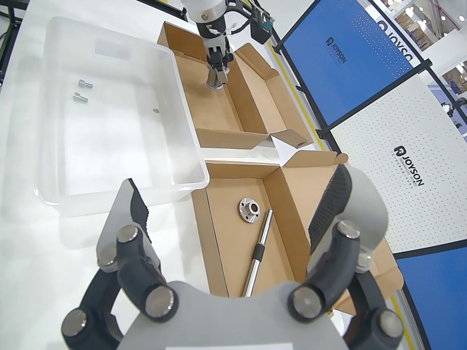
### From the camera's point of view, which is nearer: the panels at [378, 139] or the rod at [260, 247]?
The nearer one is the rod.

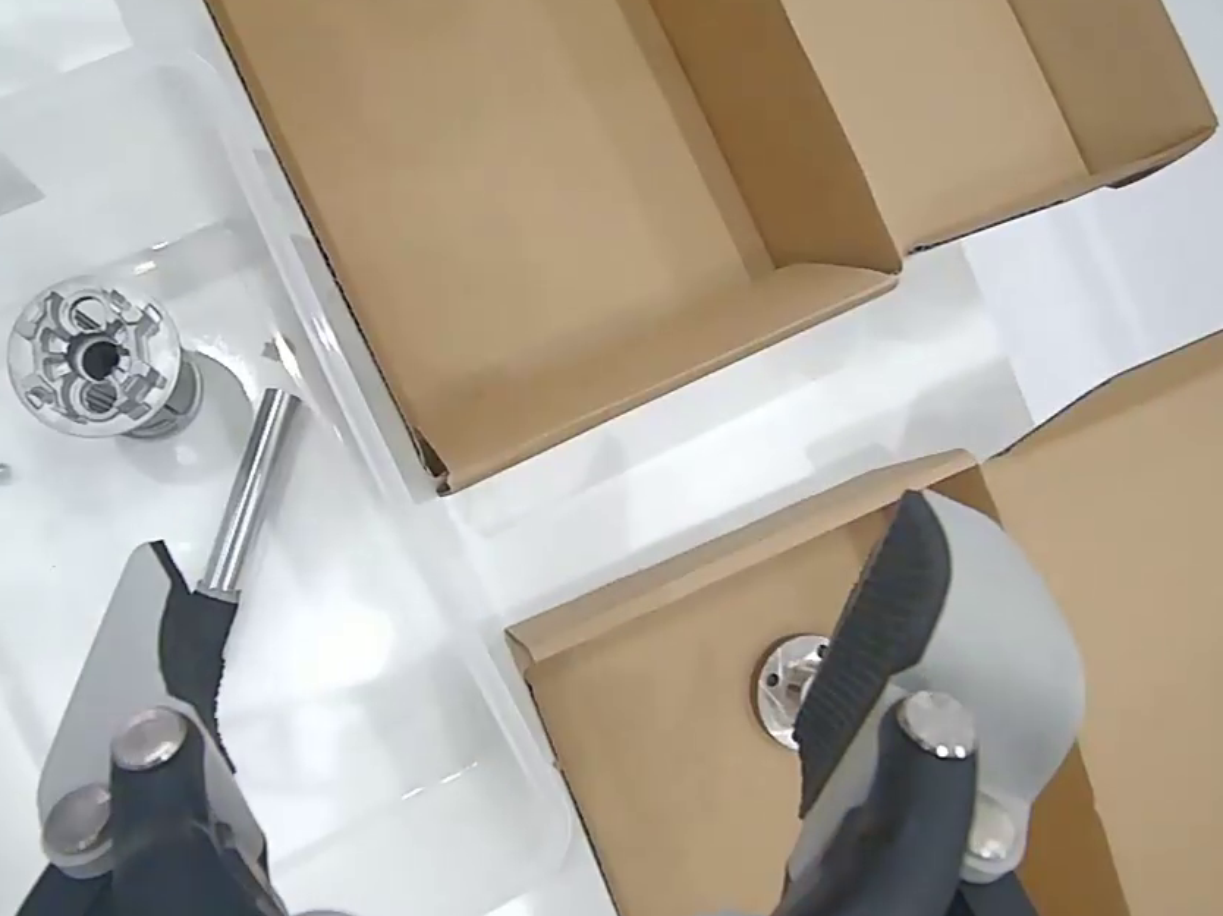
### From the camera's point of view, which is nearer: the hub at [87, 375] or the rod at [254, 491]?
The nearer one is the hub.

